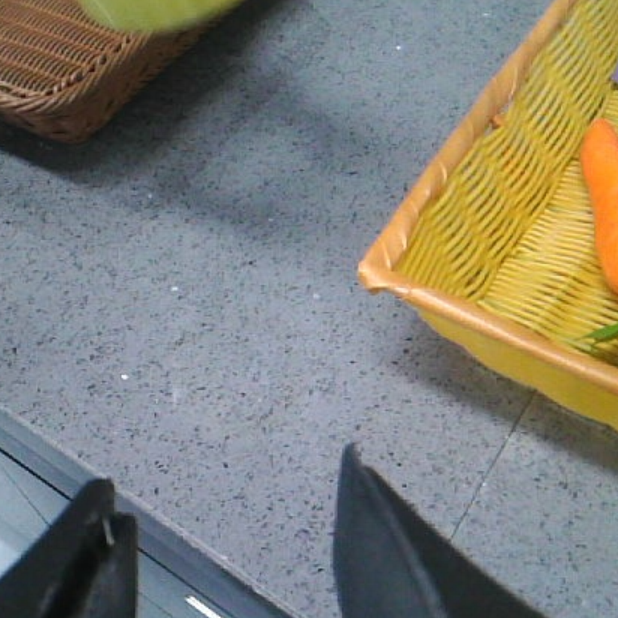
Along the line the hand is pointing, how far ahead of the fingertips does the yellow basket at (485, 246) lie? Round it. 26 cm
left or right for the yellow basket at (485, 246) right
